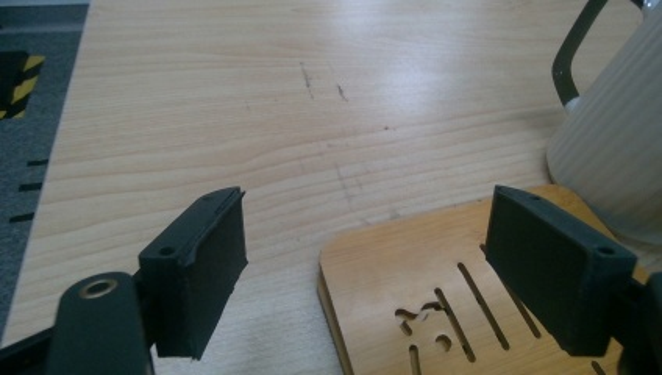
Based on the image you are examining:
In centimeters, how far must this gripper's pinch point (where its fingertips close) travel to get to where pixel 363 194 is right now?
6.8

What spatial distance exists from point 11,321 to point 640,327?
19.3cm

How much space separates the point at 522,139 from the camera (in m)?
0.219

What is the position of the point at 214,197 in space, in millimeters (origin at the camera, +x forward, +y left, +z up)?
(90, 31, -3)

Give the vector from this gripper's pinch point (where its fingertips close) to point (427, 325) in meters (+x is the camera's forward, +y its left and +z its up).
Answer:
(0.015, -0.027, -0.045)

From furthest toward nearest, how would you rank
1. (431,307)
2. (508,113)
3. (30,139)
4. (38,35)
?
1. (38,35)
2. (30,139)
3. (508,113)
4. (431,307)

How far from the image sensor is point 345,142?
203 millimetres

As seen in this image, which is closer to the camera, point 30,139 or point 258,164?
point 258,164

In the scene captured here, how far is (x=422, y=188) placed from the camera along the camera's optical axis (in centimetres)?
18.7

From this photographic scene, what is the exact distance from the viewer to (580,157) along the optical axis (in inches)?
6.83

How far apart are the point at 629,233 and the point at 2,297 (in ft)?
3.316

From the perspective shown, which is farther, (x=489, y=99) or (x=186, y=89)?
(x=489, y=99)

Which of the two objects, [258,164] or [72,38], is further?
[72,38]

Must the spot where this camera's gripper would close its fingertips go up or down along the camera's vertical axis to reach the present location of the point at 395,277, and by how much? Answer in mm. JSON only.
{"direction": "down", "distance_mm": 30}

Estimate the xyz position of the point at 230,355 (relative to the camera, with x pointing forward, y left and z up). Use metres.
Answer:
(0.129, 0.039, -0.064)

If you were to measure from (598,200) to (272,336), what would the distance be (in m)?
0.170

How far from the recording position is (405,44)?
0.278 meters

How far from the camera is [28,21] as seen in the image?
4.066 ft

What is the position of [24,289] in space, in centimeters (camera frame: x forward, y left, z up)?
(13.7, 12.5, -4.2)

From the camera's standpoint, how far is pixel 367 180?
0.613 ft

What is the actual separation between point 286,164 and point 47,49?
1.494 m

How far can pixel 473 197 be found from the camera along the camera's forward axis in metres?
0.186

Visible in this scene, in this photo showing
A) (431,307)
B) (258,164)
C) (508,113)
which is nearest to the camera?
(431,307)

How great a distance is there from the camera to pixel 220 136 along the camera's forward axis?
19.7 cm

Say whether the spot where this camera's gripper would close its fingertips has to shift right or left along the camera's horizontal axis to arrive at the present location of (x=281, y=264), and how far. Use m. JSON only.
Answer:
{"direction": "left", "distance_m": 0.032}

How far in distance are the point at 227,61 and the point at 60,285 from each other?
171 mm

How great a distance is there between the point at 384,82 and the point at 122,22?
0.209m
